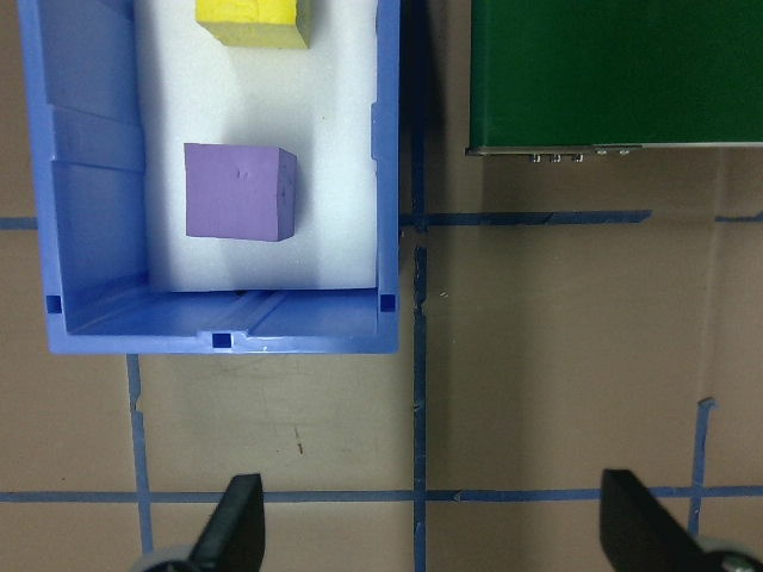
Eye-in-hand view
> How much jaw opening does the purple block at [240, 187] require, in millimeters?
That'd be about 71 mm.
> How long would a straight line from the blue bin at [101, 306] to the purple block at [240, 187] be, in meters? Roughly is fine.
Straight line: 0.12 m.
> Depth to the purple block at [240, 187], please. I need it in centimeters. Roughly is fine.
35 cm from the camera.
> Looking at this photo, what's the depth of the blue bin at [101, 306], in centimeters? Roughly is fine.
Close to 36 cm.
